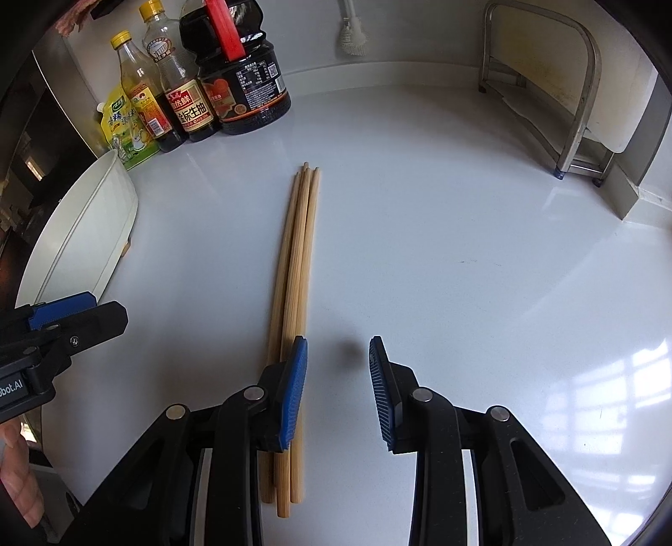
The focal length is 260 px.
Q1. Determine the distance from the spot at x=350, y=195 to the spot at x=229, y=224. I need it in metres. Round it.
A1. roughly 0.10 metres

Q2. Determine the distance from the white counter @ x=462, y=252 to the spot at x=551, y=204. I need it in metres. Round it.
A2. roughly 0.11 metres

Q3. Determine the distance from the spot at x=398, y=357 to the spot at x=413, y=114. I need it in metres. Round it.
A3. roughly 0.26 metres

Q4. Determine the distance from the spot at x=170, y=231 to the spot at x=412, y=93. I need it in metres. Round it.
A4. roughly 0.34 metres

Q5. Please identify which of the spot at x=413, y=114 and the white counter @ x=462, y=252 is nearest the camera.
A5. the white counter @ x=462, y=252

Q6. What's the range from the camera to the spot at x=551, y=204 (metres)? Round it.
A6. roughly 0.16 metres

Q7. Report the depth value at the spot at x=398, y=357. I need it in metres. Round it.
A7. roughly 0.13 metres

